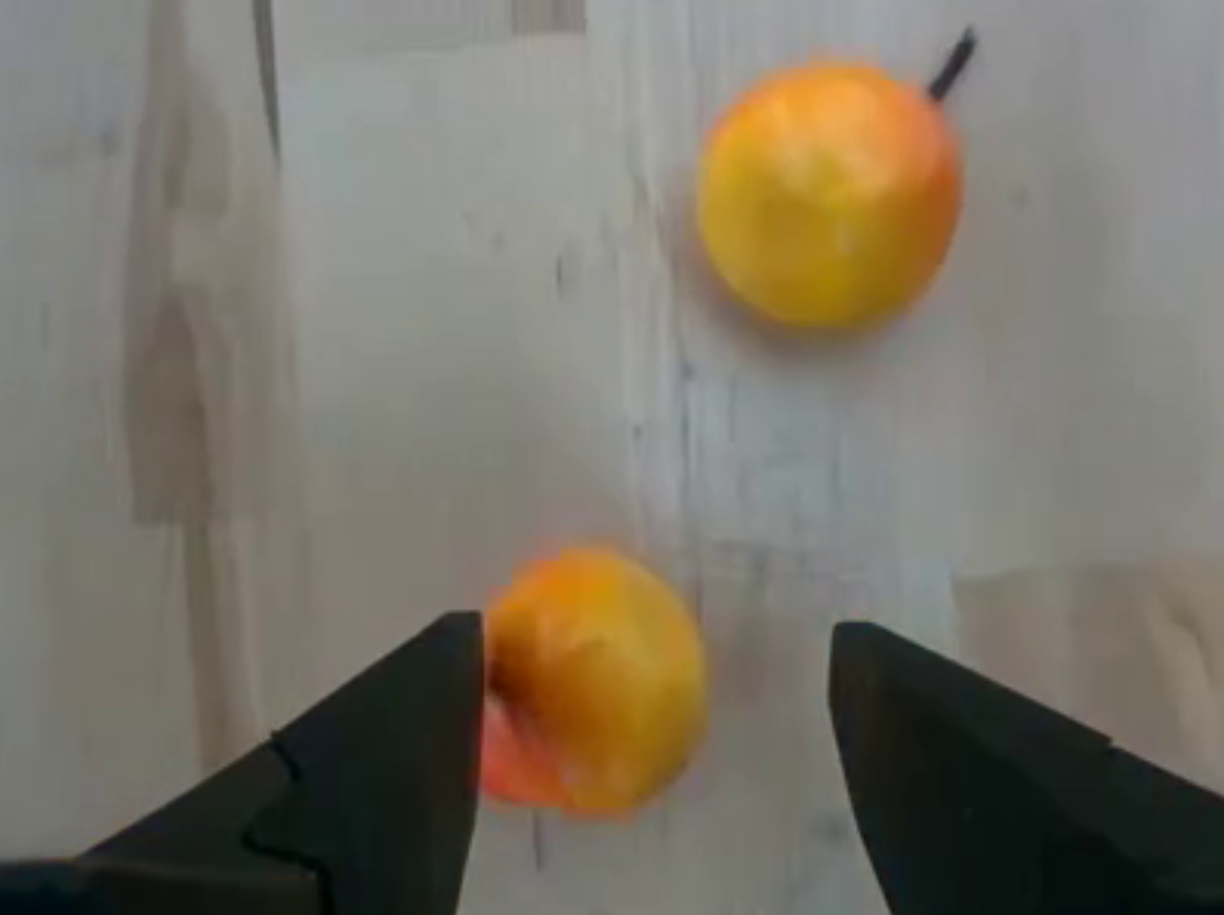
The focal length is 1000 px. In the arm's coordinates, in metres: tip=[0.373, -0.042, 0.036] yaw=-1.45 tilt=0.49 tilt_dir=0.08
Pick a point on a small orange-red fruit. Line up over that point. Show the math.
Small orange-red fruit: at (593, 679)
Spot straight below the gripper: (661, 657)
Error right in the image ≈ -0.008 m
Error up in the image ≈ -0.003 m
Image right, in the arm's axes = (cos(yaw), sin(yaw)) = (cos(-1.45), sin(-1.45)) = (0.121, -0.993)
Image up, in the arm's axes = (-sin(yaw), cos(yaw)) = (0.993, 0.121)
Move = error right × image right + error up × image up = -0.008 × (0.121, -0.993) + (-0.003) × (0.993, 0.121) = (-0.004, 0.008) m
Goal = tip + move = (0.373, -0.042) + (-0.004, 0.008) = (0.369, -0.034) m
Length of the move = √((-0.004)² + 0.008²) = 0.009 m
Lined up before the move (within 0.02 m)? 0.009 < 0.02, so yes
